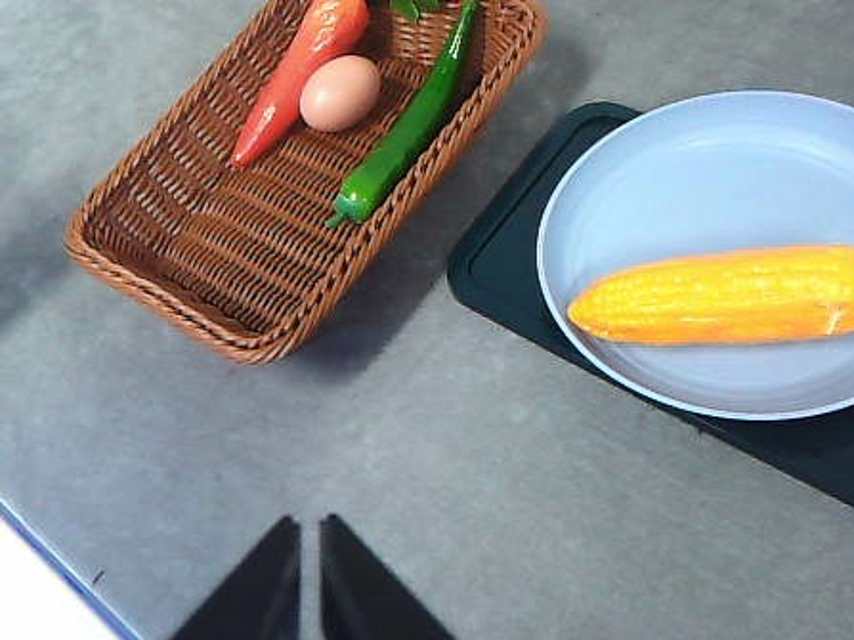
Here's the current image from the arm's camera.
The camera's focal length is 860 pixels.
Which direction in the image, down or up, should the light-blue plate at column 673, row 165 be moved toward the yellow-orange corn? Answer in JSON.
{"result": "down"}
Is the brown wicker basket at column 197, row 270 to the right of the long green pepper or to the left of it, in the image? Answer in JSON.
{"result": "left"}
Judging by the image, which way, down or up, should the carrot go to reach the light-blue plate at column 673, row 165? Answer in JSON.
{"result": "down"}
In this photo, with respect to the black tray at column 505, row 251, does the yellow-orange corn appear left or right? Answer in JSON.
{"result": "right"}
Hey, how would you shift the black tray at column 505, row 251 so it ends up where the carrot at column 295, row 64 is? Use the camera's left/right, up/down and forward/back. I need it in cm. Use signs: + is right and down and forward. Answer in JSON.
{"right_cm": -12.3, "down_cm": -12.9, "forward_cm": 6.3}
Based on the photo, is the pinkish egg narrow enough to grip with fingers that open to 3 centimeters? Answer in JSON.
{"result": false}
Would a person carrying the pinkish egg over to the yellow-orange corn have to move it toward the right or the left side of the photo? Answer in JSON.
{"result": "right"}
